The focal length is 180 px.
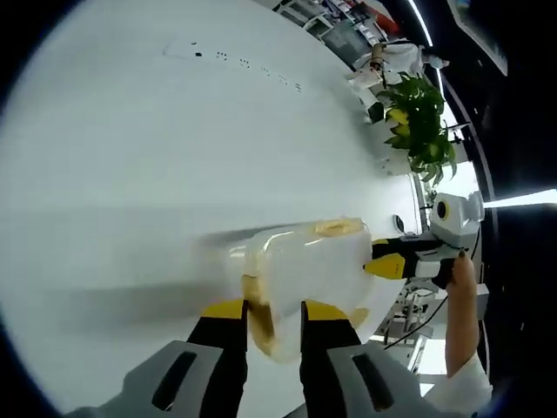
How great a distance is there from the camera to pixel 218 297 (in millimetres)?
152

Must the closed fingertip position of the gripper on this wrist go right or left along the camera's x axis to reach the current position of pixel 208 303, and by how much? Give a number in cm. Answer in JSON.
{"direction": "left", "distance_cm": 5.8}

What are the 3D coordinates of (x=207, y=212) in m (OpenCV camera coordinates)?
(-0.063, -0.004, 0.162)

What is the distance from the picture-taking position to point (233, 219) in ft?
0.579

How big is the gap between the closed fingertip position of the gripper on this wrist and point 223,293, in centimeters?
6.0

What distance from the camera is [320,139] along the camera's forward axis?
29.4 centimetres

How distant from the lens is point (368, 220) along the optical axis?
0.355 metres

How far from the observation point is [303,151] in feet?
0.847

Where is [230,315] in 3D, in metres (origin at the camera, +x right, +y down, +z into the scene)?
(-0.025, 0.054, 0.088)

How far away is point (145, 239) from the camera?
0.123 metres

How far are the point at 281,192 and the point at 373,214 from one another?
0.271 m

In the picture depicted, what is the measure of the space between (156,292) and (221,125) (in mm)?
180

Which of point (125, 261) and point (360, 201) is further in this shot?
point (360, 201)

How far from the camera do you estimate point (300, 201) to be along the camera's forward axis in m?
0.236

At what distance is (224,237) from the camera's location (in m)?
0.168

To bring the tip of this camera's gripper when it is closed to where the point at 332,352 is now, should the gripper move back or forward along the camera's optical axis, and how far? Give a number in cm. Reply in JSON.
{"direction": "back", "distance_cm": 7.0}

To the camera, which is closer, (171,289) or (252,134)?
(171,289)

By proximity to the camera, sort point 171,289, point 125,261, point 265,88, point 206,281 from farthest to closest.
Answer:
point 265,88, point 206,281, point 171,289, point 125,261

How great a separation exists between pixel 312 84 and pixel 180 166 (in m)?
0.347

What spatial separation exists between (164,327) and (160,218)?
3.81 inches

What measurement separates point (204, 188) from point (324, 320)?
0.481ft

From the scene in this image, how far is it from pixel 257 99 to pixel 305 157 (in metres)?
0.110

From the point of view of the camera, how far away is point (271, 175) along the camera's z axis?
0.214 meters

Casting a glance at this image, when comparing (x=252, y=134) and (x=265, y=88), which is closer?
(x=252, y=134)

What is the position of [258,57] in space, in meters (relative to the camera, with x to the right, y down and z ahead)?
(-0.031, -0.288, 0.243)

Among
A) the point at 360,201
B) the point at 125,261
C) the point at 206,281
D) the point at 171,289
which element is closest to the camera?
the point at 125,261

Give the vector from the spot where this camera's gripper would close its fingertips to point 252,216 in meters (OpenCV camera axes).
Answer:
(-0.021, -0.050, 0.065)
